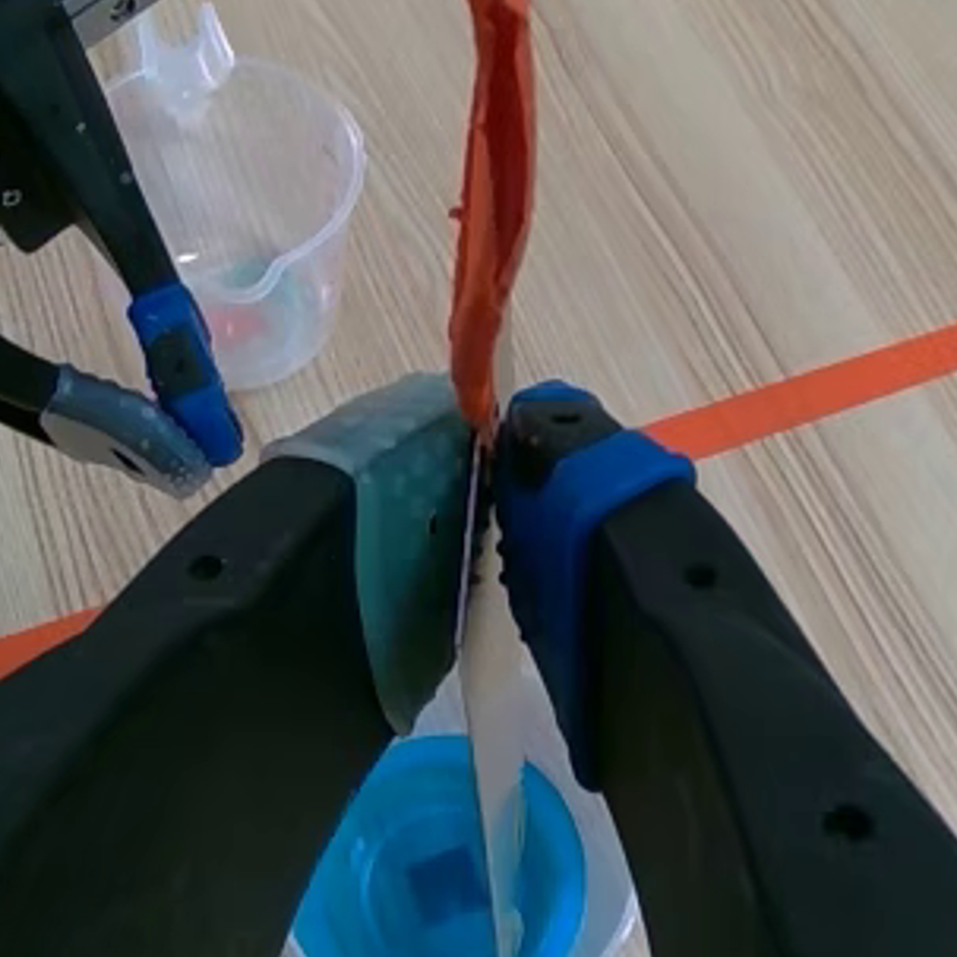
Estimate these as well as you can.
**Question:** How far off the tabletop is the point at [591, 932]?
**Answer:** roughly 0.019 m

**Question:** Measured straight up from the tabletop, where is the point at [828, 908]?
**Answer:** roughly 0.337 m

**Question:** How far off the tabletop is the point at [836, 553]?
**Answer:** roughly 0.000 m

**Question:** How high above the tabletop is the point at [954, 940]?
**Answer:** roughly 0.339 m

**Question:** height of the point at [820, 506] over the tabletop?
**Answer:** roughly 0.000 m

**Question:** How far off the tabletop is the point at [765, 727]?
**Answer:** roughly 0.329 m

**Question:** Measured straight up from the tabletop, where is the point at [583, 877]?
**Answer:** roughly 0.021 m

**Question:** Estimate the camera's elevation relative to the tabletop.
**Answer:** roughly 0.399 m

